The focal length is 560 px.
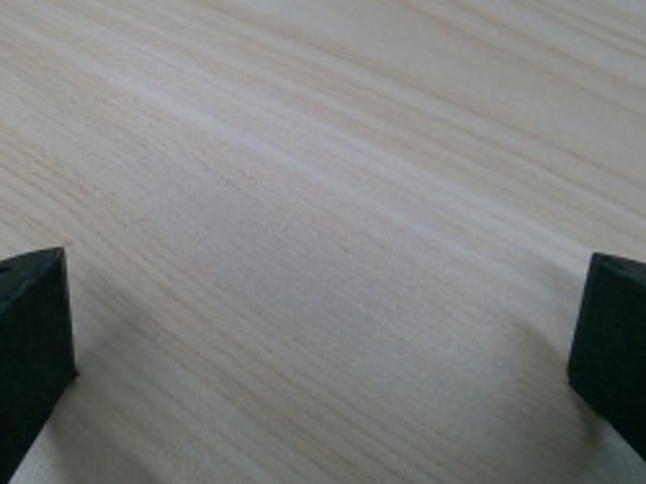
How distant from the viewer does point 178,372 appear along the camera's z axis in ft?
0.321

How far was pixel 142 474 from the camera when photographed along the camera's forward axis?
0.090 m

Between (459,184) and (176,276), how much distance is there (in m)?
0.062

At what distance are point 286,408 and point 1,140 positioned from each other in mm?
84

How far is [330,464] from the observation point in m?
0.094

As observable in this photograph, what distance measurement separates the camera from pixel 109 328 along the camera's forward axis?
3.93 inches

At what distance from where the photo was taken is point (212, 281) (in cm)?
10.6

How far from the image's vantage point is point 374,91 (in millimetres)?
131

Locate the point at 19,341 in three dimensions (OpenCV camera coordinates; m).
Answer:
(-0.038, 0.012, 0.066)

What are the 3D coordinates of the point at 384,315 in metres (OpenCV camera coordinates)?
(0.011, 0.014, 0.107)

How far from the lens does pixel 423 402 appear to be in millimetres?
100

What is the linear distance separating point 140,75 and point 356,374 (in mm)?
83

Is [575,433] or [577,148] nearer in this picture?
[575,433]

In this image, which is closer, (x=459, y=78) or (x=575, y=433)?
(x=575, y=433)

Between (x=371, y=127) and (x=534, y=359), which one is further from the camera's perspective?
(x=371, y=127)

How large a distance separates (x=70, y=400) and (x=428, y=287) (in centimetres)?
6.9

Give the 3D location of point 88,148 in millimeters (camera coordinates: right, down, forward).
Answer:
(-51, -20, 117)

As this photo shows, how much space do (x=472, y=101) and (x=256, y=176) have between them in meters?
0.054

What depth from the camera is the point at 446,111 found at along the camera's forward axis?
130mm

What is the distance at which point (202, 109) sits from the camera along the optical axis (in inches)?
4.90

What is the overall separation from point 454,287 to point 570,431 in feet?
0.101
